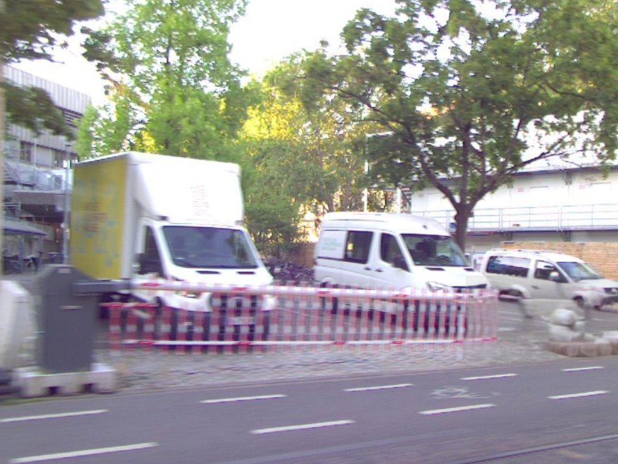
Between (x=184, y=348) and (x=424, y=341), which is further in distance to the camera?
(x=424, y=341)

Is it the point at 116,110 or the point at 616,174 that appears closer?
the point at 116,110

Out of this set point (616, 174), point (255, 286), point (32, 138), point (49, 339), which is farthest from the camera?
point (32, 138)

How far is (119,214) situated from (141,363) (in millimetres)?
4508

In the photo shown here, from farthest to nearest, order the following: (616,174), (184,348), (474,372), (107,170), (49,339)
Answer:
(616,174) → (107,170) → (184,348) → (474,372) → (49,339)

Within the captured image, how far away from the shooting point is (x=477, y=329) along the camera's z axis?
13.4 m

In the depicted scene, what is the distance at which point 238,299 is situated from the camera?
35.2ft

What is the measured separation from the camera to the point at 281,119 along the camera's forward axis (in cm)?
6825

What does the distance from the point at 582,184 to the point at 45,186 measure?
33975 millimetres

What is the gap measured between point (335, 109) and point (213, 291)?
10307mm

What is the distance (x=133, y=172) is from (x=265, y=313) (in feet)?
14.6

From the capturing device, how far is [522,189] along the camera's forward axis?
1328 inches

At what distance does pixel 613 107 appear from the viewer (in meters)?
14.4

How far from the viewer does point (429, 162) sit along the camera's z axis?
18003 mm

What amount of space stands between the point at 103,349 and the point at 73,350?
208 centimetres

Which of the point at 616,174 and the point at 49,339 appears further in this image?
the point at 616,174

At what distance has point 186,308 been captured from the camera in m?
8.70

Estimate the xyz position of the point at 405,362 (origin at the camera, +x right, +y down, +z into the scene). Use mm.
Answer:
(1392, 1814, 9403)

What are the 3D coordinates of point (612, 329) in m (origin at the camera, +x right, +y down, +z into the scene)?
(6.17, 1.91, 13.19)

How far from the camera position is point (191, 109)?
25.7 m

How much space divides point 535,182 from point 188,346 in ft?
89.1

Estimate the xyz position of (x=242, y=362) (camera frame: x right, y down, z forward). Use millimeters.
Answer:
(-915, 1736, 9055)

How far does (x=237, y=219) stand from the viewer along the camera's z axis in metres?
12.5
